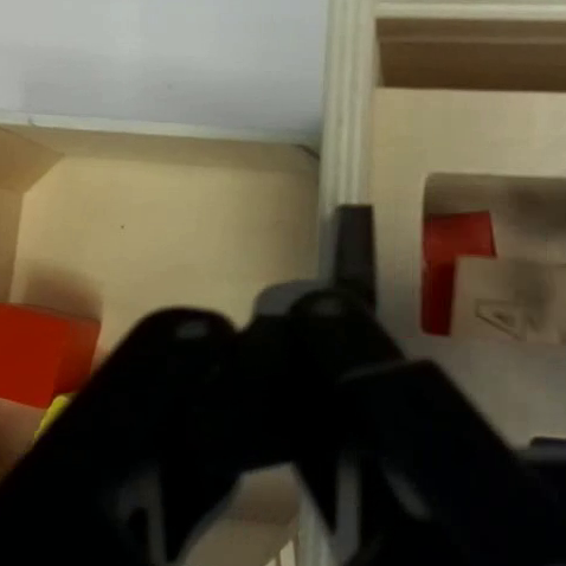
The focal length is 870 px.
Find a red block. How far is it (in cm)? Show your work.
Pixel: (34, 353)
Edges: (21, 403), (44, 308)
Apparent size = sqrt((44 - 21)**2 + (403 - 308)**2) = 98 px
Real size ~ 3.2 cm
Distance from the camera = focal length * real size / apparent size = 870 * 3.2 / 98 = 28.4 cm
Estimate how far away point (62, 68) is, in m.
0.344
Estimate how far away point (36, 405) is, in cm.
28.7
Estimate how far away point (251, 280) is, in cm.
32.0
